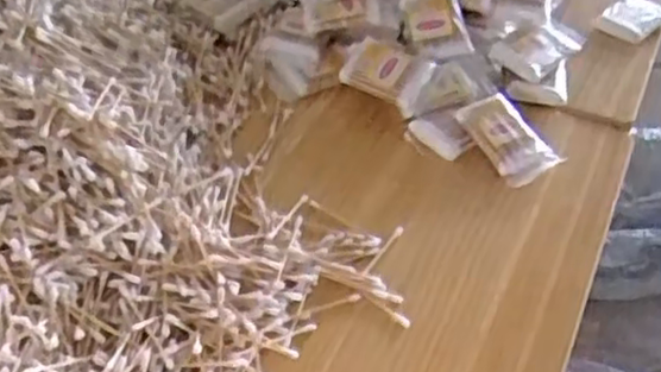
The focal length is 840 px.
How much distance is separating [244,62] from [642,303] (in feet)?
2.530

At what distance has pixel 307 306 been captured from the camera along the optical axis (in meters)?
0.648

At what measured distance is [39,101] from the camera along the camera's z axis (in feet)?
2.116

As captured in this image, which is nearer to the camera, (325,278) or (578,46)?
(325,278)

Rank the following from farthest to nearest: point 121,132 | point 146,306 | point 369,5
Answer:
point 369,5 > point 121,132 > point 146,306

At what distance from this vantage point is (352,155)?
0.812 meters

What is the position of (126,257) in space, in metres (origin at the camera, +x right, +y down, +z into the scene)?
(-0.152, 0.054, 0.632)

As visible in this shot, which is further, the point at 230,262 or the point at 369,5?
the point at 369,5

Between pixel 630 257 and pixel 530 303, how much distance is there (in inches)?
24.75

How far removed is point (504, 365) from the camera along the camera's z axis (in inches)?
25.15

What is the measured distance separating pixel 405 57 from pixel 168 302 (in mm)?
370

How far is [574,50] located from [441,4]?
16.1 centimetres

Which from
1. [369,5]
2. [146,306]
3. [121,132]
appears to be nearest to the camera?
[146,306]

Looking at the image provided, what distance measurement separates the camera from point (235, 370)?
0.587 meters

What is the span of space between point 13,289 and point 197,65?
35.7cm

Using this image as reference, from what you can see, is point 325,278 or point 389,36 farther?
point 389,36

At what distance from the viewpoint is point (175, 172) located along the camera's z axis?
0.705 meters

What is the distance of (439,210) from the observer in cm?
76.5

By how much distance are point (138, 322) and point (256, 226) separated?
0.158m

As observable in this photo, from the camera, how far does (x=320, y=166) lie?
79.3 cm

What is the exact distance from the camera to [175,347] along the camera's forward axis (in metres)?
0.589

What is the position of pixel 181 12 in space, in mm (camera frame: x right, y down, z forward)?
(-160, -187, 917)

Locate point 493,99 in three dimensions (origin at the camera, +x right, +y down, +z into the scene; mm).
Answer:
(163, -86, 829)
